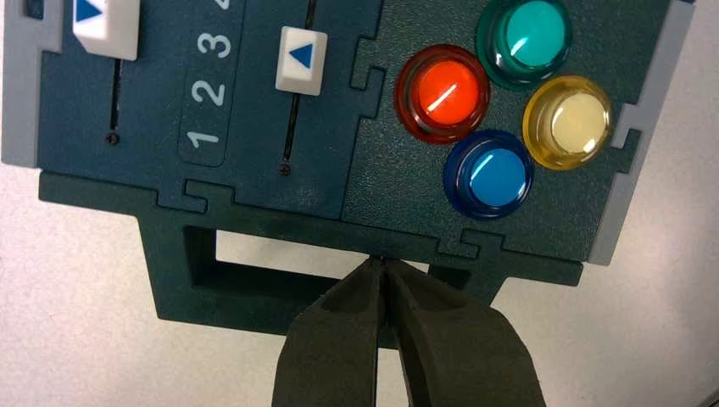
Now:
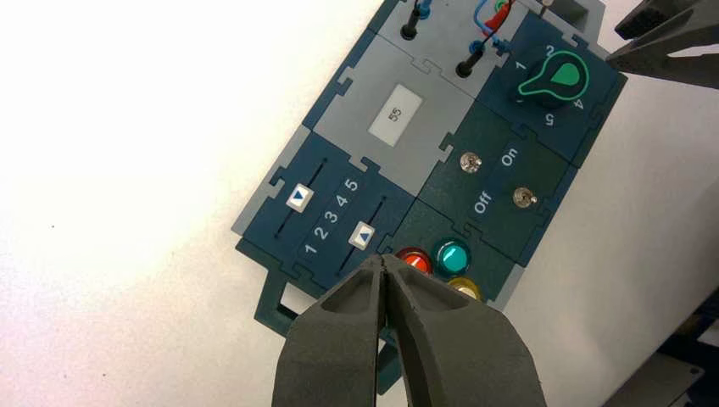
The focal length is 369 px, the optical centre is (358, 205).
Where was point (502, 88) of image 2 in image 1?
out of view
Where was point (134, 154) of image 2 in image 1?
out of view
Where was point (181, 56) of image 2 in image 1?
out of view
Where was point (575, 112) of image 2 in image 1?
out of view
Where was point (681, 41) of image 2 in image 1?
moved
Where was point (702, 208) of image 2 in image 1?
out of view
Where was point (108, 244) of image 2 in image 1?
out of view
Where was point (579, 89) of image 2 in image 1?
out of view
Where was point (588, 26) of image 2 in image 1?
out of view
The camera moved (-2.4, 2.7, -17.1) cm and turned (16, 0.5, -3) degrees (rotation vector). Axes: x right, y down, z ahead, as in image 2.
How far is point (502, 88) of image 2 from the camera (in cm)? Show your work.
In image 1: out of view, so can't triangulate
Depth by eye ≈ 31.5 cm
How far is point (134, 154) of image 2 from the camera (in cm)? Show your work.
In image 1: out of view, so can't triangulate
Depth by eye ≈ 36.0 cm
